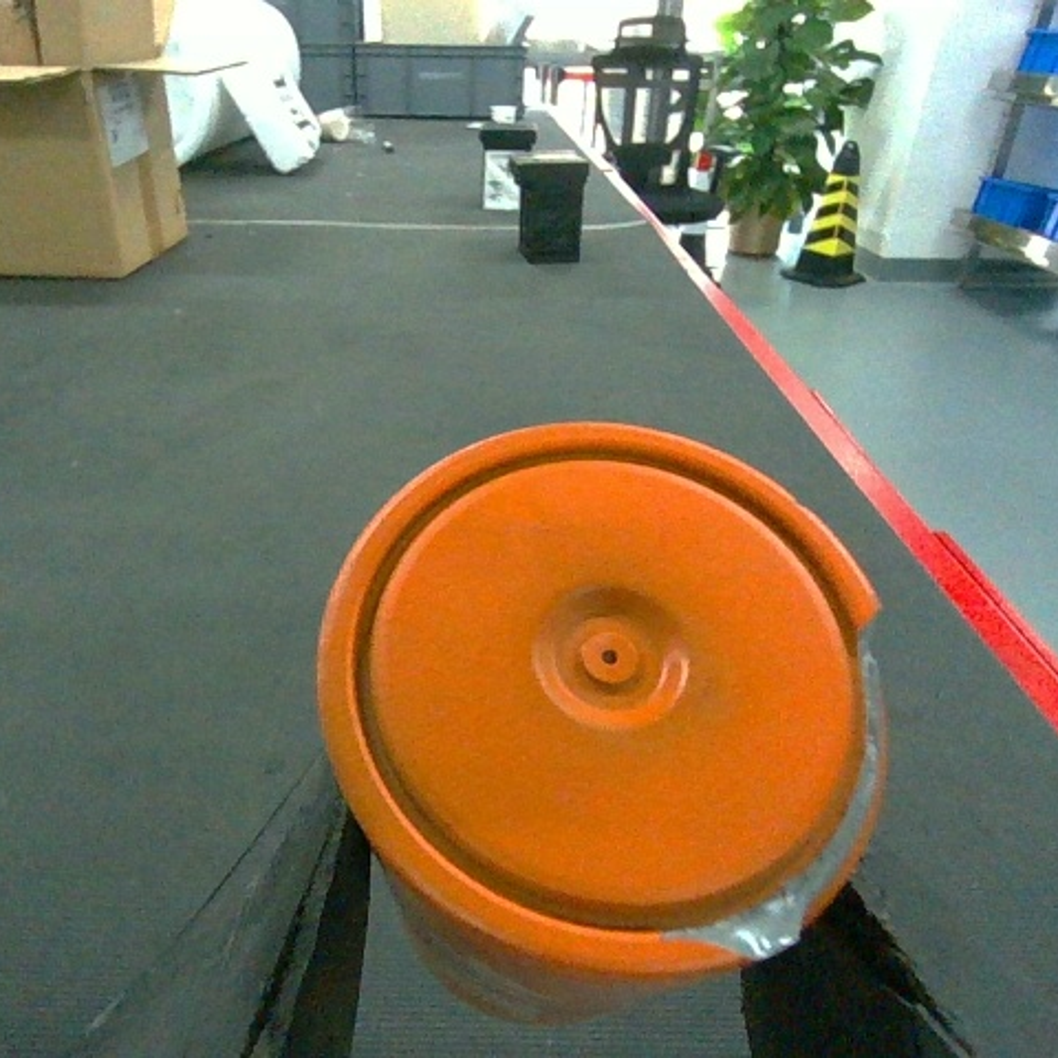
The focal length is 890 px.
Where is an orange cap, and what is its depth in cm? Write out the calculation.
Pixel: (589, 666)
Opposite edges: (347, 565), (842, 812)
Apparent size = √((842 - 347)² + (812 - 565)²) = 553 px
Physical size ≈ 4.2 cm
Depth = focal length × physical size / apparent size = 890 × 4.2 / 553 = 6.8 cm
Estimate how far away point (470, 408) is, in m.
0.83
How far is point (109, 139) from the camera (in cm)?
109.7
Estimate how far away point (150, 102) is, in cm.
120.6
